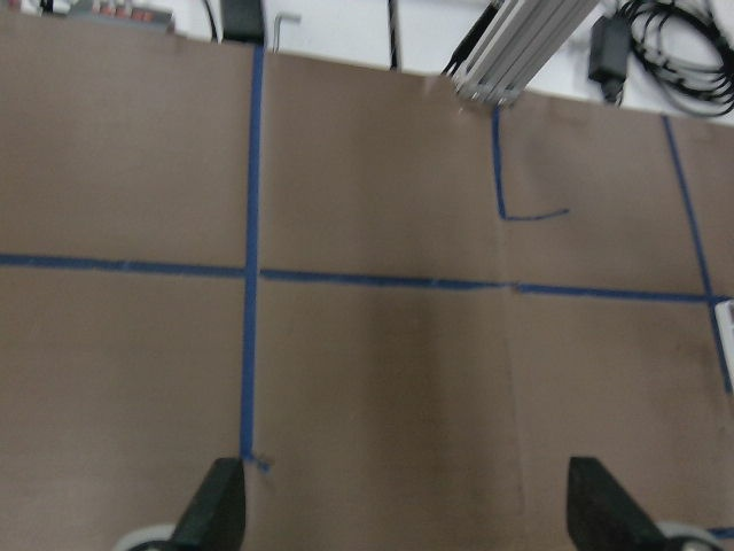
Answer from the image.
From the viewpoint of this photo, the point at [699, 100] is 76.1 centimetres away.
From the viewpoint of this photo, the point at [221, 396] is 42.5 centimetres away.
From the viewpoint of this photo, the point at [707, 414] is 57.1 centimetres away.
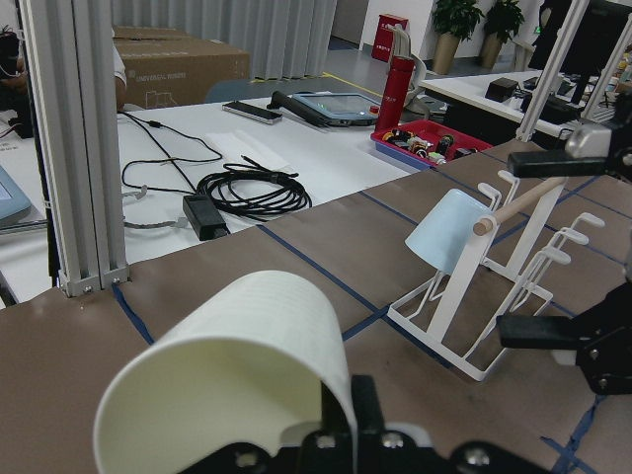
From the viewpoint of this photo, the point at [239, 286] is 17.7 centimetres away.
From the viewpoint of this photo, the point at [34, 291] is 60.6 centimetres away.
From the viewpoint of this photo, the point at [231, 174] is 95.5 centimetres away.
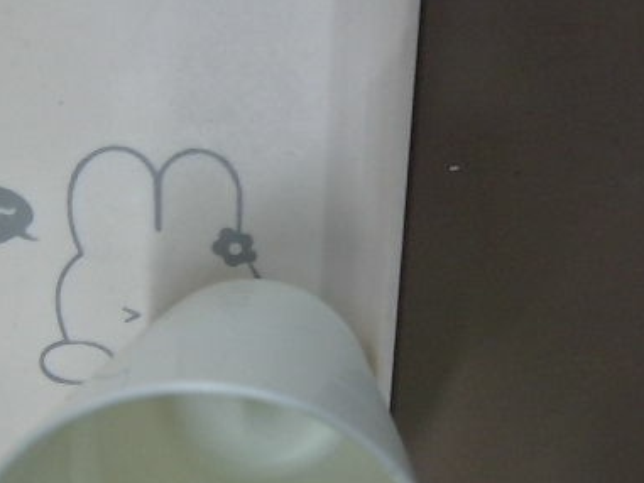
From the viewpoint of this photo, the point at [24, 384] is 20.8 centimetres away.
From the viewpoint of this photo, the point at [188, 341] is 14.3 centimetres away.
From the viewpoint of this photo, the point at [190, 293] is 20.0 centimetres away.
